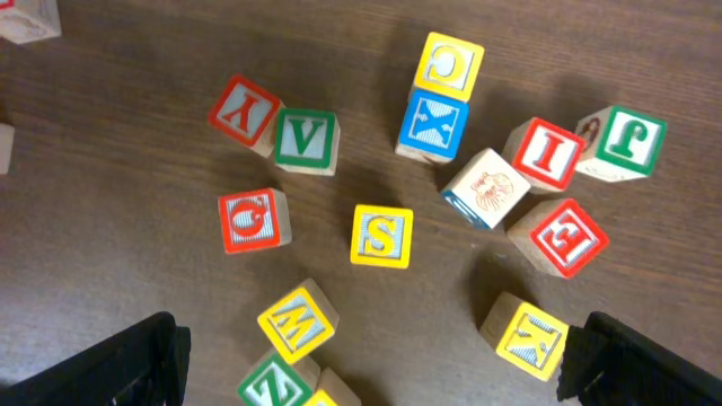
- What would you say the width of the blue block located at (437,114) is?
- approximately 32 mm
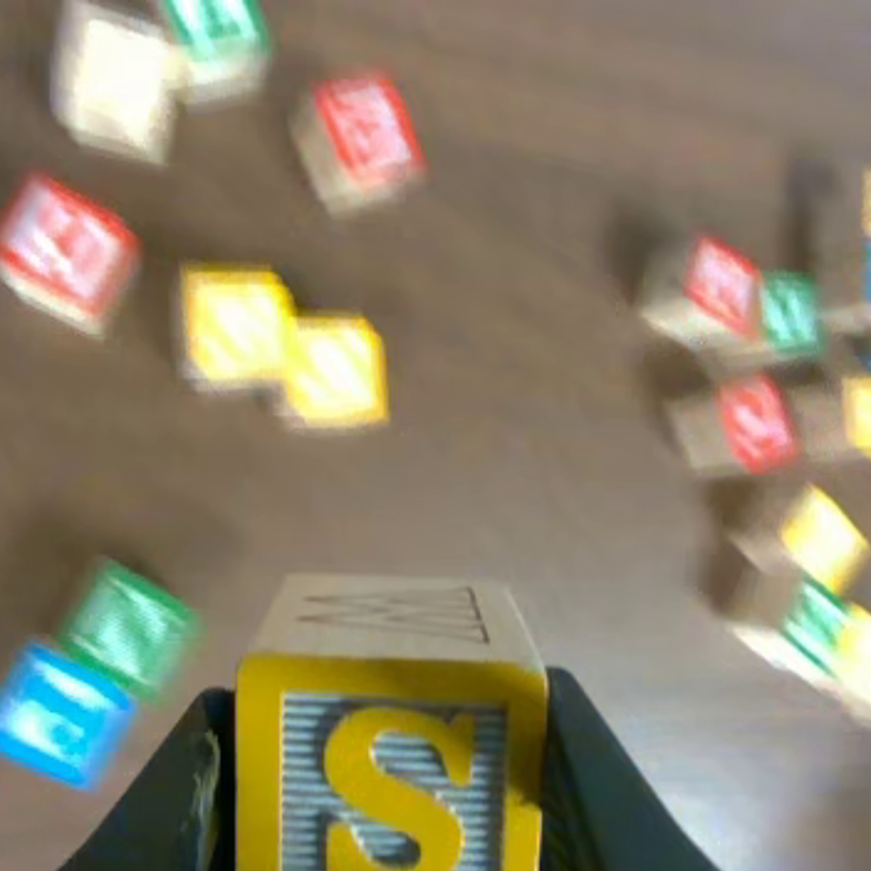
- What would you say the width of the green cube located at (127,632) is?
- approximately 34 mm
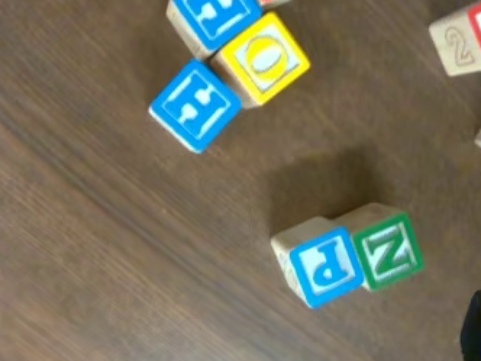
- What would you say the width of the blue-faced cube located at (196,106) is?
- approximately 30 mm
